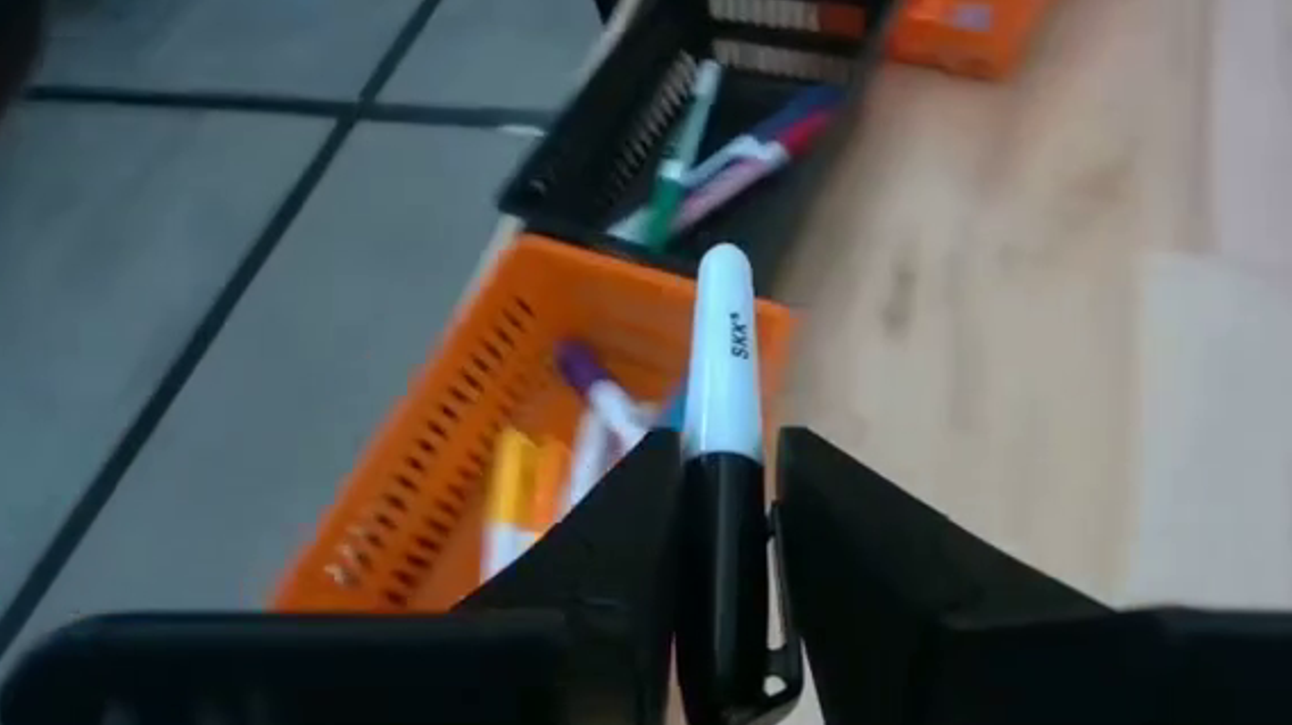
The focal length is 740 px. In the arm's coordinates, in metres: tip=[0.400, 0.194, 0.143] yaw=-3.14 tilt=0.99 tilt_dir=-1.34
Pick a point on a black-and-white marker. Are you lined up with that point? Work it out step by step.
Black-and-white marker: pixel (722, 367)
Spot straight below the gripper: (734, 467)
Gap right in the picture ≈ 0.001 m
Gap up in the picture ≈ 0.011 m
Picture right, in the arm's axes = (cos(yaw), sin(yaw)) = (cos(-3.14), sin(-3.14)) = (-1.000, -0.002)
Picture up, in the arm's axes = (-sin(yaw), cos(yaw)) = (0.002, -1.000)
Move = gap right × picture right + gap up × picture up = 0.001 × (-1.000, -0.002) + 0.011 × (0.002, -1.000) = (-0.001, -0.011) m
Goal = tip + move = (0.400, 0.194) + (-0.001, -0.011) = (0.399, 0.183) m
Length of the move = √((-0.001)² + (-0.011)²) = 0.011 m
Lined up (within 0.02 m)? 0.011 < 0.02, so yes
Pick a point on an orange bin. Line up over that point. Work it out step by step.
Orange bin: pixel (449, 428)
Spot straight below the gripper: (734, 467)
Gap right in the picture ≈ -0.127 m
Gap up in the picture ≈ 0.076 m
Picture right, in the arm's axes = (cos(yaw), sin(yaw)) = (cos(-3.14), sin(-3.14)) = (-1.000, -0.002)
Picture up, in the arm's axes = (-sin(yaw), cos(yaw)) = (0.002, -1.000)
Move = gap right × picture right + gap up × picture up = -0.127 × (-1.000, -0.002) + 0.076 × (0.002, -1.000) = (0.127, -0.076) m
Goal = tip + move = (0.400, 0.194) + (0.127, -0.076) = (0.527, 0.118) m
Length of the move = √(0.127² + (-0.076)²) = 0.148 m
Lined up before the move (within 0.02 m)? 0.148 ≥ 0.02, so no
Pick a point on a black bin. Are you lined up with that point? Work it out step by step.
Black bin: pixel (697, 107)
Spot straight below the gripper: (734, 467)
Gap right in the picture ≈ -0.037 m
Gap up in the picture ≈ 0.239 m
Picture right, in the arm's axes = (cos(yaw), sin(yaw)) = (cos(-3.14), sin(-3.14)) = (-1.000, -0.002)
Picture up, in the arm's axes = (-sin(yaw), cos(yaw)) = (0.002, -1.000)
Move = gap right × picture right + gap up × picture up = -0.037 × (-1.000, -0.002) + 0.239 × (0.002, -1.000) = (0.037, -0.239) m
Goal = tip + move = (0.400, 0.194) + (0.037, -0.239) = (0.437, -0.045) m
Length of the move = √(0.037² + (-0.239)²) = 0.242 m
Lined up (within 0.02 m)? 0.242 ≥ 0.02, so no
